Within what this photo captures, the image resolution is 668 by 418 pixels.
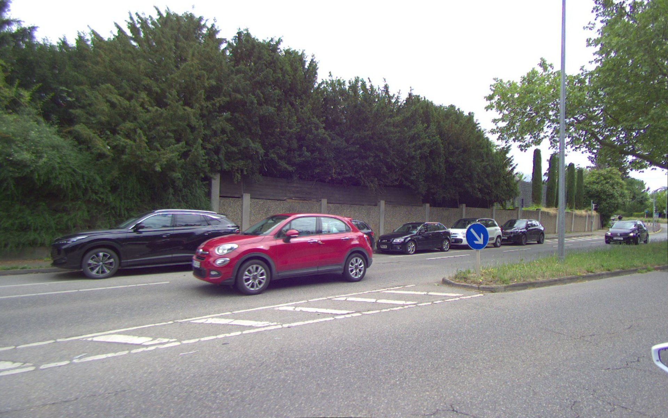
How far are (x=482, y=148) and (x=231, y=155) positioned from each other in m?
17.1

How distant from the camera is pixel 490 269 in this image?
8.13m

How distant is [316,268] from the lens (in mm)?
7483

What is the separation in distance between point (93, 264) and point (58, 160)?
12.8 feet

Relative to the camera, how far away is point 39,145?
954 cm

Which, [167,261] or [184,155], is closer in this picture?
[167,261]

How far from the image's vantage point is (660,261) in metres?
11.2

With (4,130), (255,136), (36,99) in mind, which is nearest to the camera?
(4,130)

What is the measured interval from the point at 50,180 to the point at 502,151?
2727 cm

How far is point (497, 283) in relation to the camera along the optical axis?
23.4ft

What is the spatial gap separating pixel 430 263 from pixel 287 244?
19.0ft

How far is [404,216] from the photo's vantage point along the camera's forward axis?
20.5m

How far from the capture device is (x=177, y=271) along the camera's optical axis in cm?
889

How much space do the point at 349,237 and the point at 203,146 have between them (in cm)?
889

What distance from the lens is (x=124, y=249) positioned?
334 inches

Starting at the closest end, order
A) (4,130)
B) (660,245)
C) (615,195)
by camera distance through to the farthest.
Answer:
(4,130) → (660,245) → (615,195)

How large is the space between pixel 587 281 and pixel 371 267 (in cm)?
502

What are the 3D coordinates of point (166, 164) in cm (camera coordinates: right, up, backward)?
(-585, 155, -1181)

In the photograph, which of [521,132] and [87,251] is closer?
[87,251]

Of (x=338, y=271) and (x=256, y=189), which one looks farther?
(x=256, y=189)

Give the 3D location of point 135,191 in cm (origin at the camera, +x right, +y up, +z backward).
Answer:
(-688, 65, -1171)

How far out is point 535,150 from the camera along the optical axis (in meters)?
35.3

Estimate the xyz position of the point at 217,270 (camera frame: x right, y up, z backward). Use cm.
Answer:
(-312, -149, -902)
